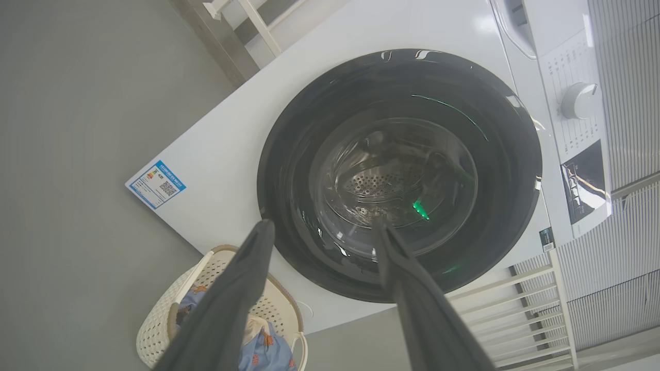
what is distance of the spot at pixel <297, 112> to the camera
0.386 m
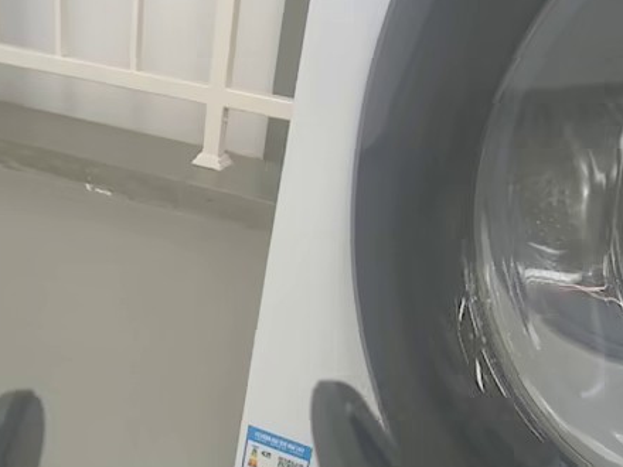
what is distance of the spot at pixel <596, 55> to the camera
0.522 m
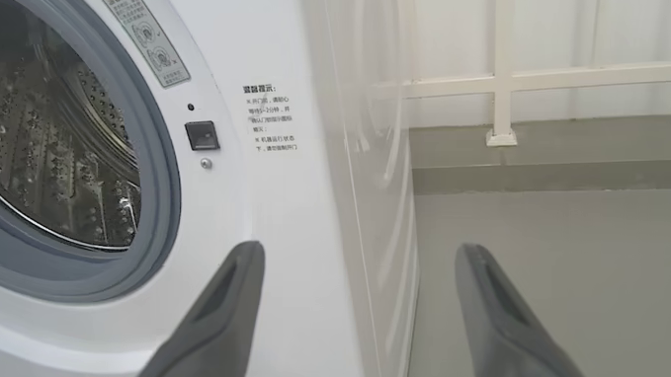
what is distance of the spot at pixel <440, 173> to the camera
1.192 m
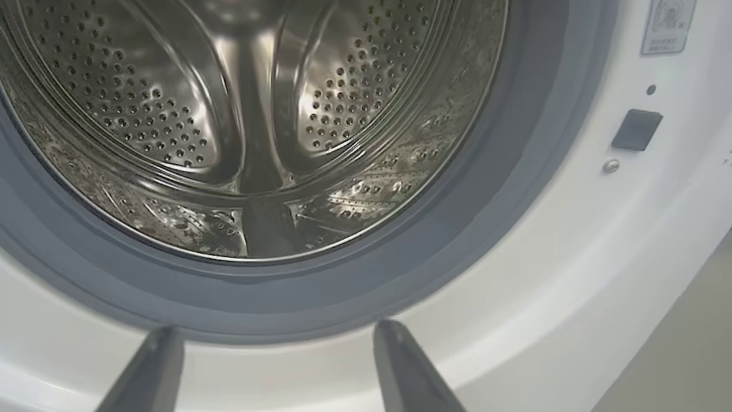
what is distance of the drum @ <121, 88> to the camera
0.545 m
